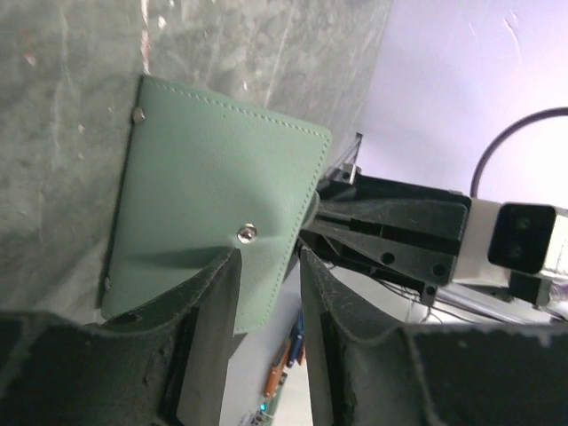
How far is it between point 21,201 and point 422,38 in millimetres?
719

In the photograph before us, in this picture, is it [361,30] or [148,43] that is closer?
[148,43]

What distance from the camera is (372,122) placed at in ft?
2.454

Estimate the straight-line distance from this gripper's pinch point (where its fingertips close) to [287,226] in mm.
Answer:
16

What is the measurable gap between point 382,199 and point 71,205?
16.7 cm

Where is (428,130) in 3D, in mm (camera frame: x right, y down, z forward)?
(297, -175, 708)

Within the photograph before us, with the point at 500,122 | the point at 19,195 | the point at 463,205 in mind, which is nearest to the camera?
the point at 19,195

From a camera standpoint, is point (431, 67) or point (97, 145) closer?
point (97, 145)

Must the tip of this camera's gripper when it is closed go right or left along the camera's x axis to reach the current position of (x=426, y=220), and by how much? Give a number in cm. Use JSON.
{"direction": "right", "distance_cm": 8.8}

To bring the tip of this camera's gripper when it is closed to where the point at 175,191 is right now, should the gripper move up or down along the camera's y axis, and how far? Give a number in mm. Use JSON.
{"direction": "up", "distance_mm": 29}

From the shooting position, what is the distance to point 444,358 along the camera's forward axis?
3.4cm

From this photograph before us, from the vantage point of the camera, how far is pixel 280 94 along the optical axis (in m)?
0.264

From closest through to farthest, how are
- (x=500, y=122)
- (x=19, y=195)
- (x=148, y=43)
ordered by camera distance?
1. (x=19, y=195)
2. (x=148, y=43)
3. (x=500, y=122)

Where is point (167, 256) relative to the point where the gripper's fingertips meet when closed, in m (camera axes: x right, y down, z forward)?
(-0.051, -0.001, 0.000)

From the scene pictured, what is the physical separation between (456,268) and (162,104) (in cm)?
20.1

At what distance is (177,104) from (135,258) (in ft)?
0.219

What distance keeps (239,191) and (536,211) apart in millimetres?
176

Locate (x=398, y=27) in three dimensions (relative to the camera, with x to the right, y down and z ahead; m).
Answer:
(0.220, -0.357, 0.654)

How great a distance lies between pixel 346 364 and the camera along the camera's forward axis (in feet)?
0.196

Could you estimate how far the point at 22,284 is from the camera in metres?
0.113

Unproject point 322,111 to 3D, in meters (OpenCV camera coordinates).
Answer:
(0.045, -0.118, 0.396)

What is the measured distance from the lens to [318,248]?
259 mm

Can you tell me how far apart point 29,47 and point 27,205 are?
0.046 meters

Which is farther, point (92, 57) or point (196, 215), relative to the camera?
point (196, 215)

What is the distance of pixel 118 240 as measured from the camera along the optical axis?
0.479 ft

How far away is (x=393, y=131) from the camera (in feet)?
2.419

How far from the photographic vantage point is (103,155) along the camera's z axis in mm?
127
